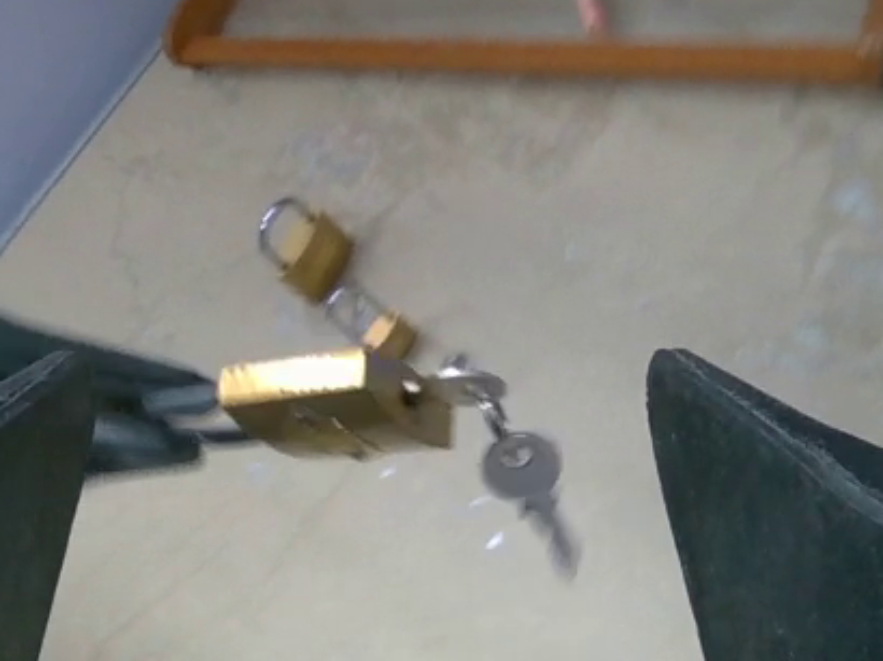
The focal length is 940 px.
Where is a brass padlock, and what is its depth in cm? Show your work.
Pixel: (326, 405)
Opposite edges: (220, 403), (451, 403)
Span in the image = 451 - 220 = 231 px
True span ~ 4.2 cm
Depth = focal length * true span / span in the image = 940 * 4.2 / 231 = 17.1 cm
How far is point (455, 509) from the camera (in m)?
0.467
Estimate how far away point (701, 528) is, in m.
0.126
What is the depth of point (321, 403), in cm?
16.6
